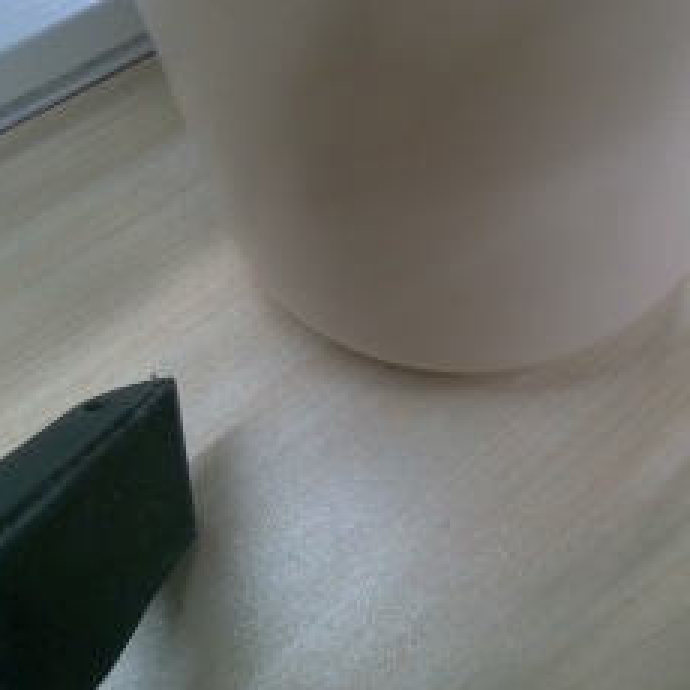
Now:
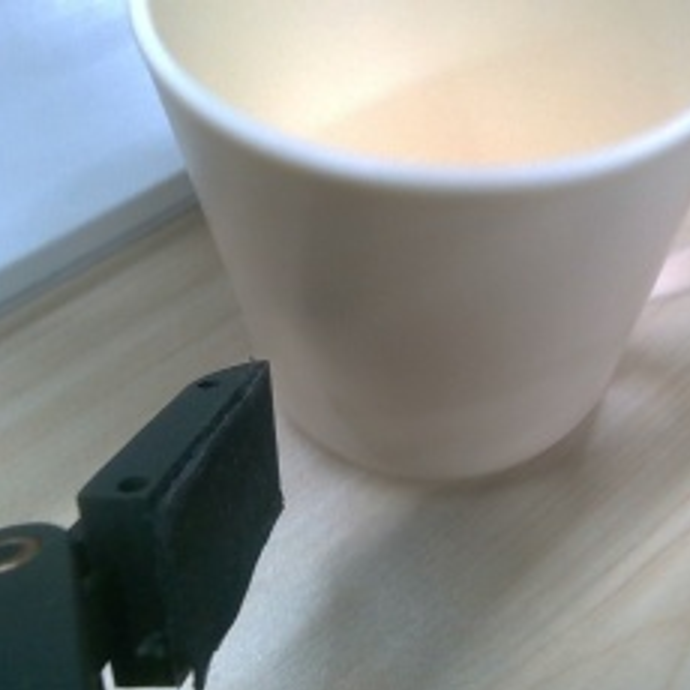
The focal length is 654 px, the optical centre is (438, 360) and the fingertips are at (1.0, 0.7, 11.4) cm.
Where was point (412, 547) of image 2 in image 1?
[441, 469]
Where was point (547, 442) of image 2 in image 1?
[618, 326]
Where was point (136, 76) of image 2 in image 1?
out of view
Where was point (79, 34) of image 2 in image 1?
out of view
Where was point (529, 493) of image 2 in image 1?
[598, 394]
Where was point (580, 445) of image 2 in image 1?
[664, 329]
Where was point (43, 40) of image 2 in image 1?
out of view
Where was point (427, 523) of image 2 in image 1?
[460, 436]
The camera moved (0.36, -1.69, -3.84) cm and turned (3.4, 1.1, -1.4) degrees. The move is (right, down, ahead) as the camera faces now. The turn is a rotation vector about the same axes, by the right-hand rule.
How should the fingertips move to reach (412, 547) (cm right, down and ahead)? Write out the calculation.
Same point in image 1: (441, 469)
Lens distortion: small
With the camera's turn undone = (441, 469) rotated by (-3.4, -1.1, 1.4) degrees = (425, 509)
Parallax in y = 509 - 547 = -38 px
Pixels from centre = 509 - 360 = 149 px
Depth = (focal length * move down - pixels from centre * move ahead) / parallax = (654 * (-1.69) - 149 * (-3.84)) / (-38) = (-1105.26 - (-572.16)) / (-38) = -533.1 / (-38) = 14.0 cm
Right of the camera = (x - centre x) * depth / focal length = (412 - 438) * 14.0 / 654 = -0.6 cm
Down from the camera = (y - centre y) * depth / focal length = (547 - 360) * 14.0 / 654 = 4.0 cm
From the fingertips = (right, down, depth) - fingertips = (-0.6, 4.0, 14.0) - (1.0, 0.7, 11.4) = (-1.6, 3.3, 2.6) cm
If I closed now, would that point be between the fingertips? no
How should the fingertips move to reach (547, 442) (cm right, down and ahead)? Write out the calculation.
Same point in image 1: (618, 326)
Lens distortion: small
With the camera's turn undone = (618, 326) rotated by (-3.4, -1.1, 1.4) degrees = (605, 369)
Parallax in y = 369 - 442 = -73 px
Pixels from centre = 369 - 360 = 9 px
Depth = (focal length * move down - pixels from centre * move ahead) / parallax = (654 * (-1.69) - 9 * (-3.84)) / (-73) = (-1105.26 - (-34.56)) / (-73) = -1070.7 / (-73) = 14.7 cm
Right of the camera = (x - centre x) * depth / focal length = (547 - 438) * 14.7 / 654 = 2.4 cm
Down from the camera = (y - centre y) * depth / focal length = (442 - 360) * 14.7 / 654 = 1.8 cm
From the fingertips = (right, down, depth) - fingertips = (2.4, 1.8, 14.7) - (1.0, 0.7, 11.4) = (1.4, 1.1, 3.3) cm
If I closed now, would that point be between the fingertips? no
